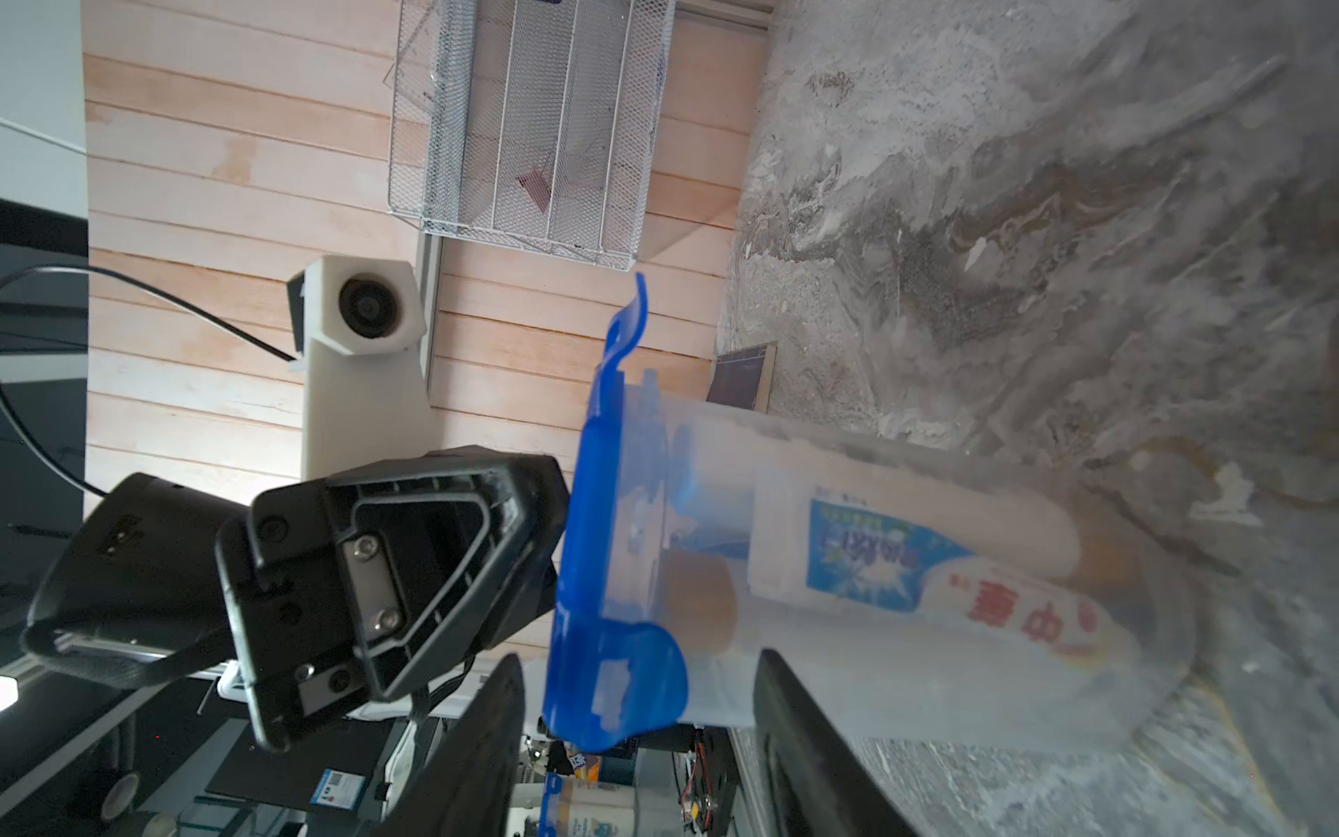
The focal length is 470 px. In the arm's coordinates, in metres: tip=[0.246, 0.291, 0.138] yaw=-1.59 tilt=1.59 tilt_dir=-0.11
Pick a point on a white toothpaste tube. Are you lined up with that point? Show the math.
White toothpaste tube: at (890, 559)
Going straight down, the gripper lands at: (1199, 768)
Error right in the image ≈ 0.026 m (measured parallel to the ground, though from here the point appears left of the landing spot)
Error up in the image ≈ 0.014 m
Image right, in the arm's axes = (cos(yaw), sin(yaw)) = (cos(-1.59), sin(-1.59)) = (-0.019, -1.000)
Image up, in the arm's axes = (-sin(yaw), cos(yaw)) = (1.000, -0.019)
Move = error right · image right + error up · image up = 0.026 · (-0.019, -1.000) + 0.014 · (1.000, -0.019) = (0.014, -0.026) m
Target = tip + move = (0.246, 0.291) + (0.014, -0.026) = (0.260, 0.265) m
Distance to move = √(0.014² + (-0.026)²) = 0.030 m
Lined up (within 0.02 m)? 0.030 ≥ 0.02, so no
